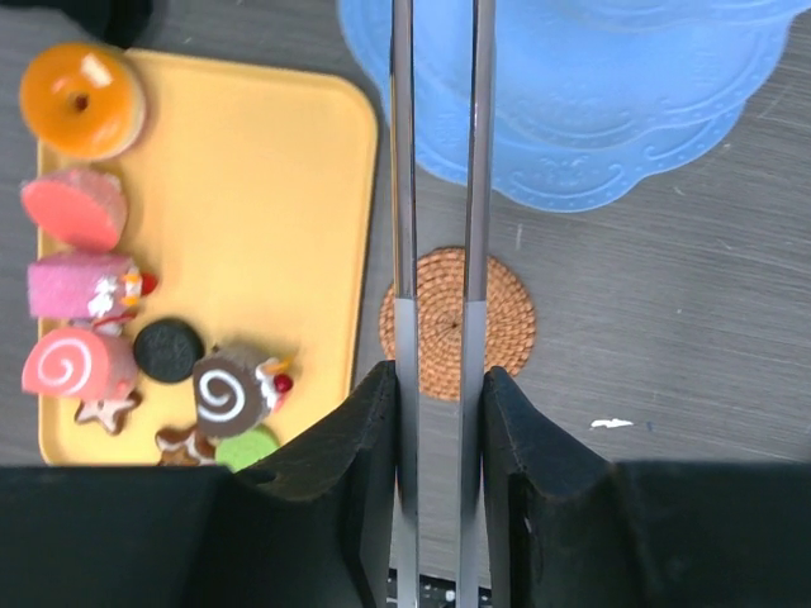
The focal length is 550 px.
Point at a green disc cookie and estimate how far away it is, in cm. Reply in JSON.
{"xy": [245, 449], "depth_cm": 38.9}
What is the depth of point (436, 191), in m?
0.367
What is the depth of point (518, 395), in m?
0.117
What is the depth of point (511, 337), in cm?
37.9
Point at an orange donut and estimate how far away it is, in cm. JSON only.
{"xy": [81, 91], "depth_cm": 33.0}
